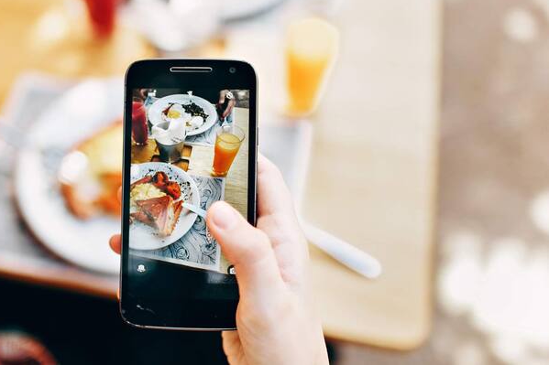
[request] Check: the white plate seen at <44, 182> nearer than 70 centimetres to camera?
[reply] No.
[request] Assess if pixel <377, 94> is at a larger distance from the camera than pixel <243, 118>.
[reply] Yes.
[request] pixel <337, 289> or pixel <217, 38> nearer to camera
[reply] Pixel <337, 289>.
